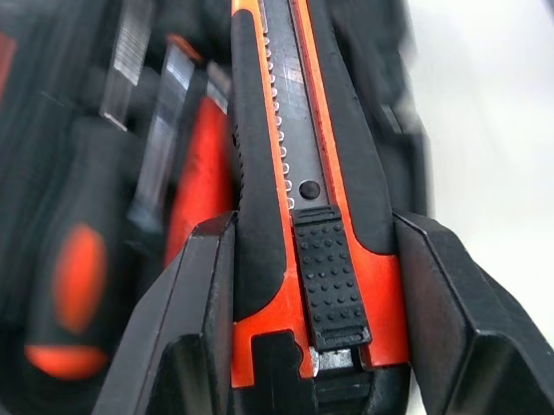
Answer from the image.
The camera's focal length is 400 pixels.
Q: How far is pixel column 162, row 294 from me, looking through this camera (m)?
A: 0.068 m
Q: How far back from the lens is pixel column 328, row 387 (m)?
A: 0.082 m
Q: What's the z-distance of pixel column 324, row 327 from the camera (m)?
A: 0.082 m
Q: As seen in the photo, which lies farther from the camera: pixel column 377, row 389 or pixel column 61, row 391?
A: Pixel column 61, row 391
